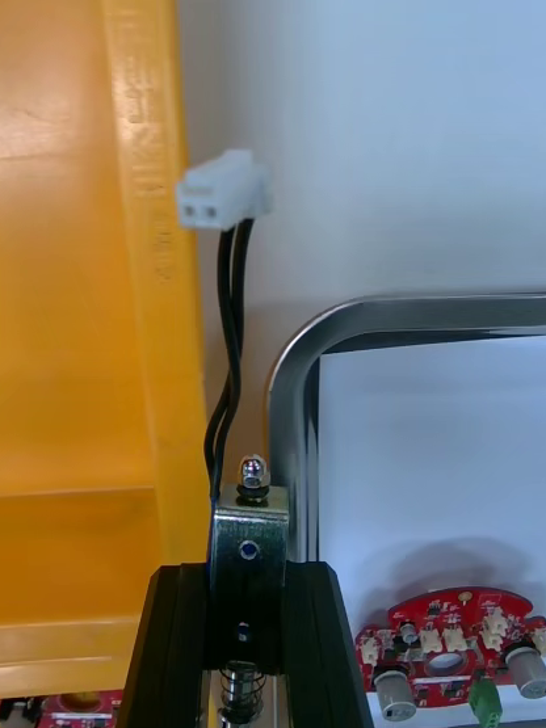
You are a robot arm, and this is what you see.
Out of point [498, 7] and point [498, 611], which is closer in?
point [498, 7]
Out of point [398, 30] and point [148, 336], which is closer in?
point [148, 336]
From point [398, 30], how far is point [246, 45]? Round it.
5 centimetres
